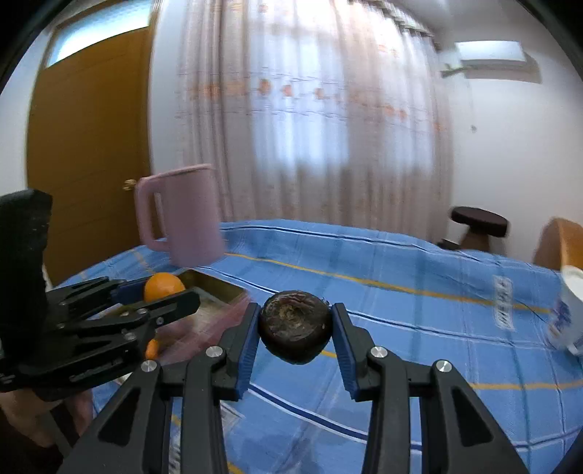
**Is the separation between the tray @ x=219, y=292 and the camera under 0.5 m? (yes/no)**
Yes.

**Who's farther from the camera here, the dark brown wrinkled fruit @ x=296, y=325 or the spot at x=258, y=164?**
spot at x=258, y=164

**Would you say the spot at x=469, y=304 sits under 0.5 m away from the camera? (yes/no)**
Yes.

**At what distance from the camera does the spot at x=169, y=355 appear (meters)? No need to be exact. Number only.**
0.17

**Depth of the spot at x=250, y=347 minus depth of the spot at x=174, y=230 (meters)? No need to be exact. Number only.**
-0.34

